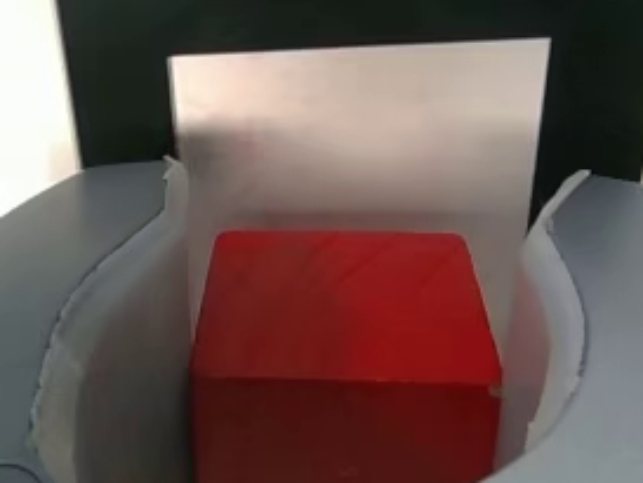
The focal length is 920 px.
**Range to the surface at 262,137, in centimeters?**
16.0 centimeters.

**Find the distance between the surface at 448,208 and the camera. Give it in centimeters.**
16.9 centimeters.

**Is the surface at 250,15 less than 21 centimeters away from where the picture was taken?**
Yes.

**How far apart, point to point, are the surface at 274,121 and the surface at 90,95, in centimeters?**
3.2 centimeters.

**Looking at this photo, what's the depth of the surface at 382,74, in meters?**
0.155 meters.

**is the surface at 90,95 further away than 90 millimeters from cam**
Yes.

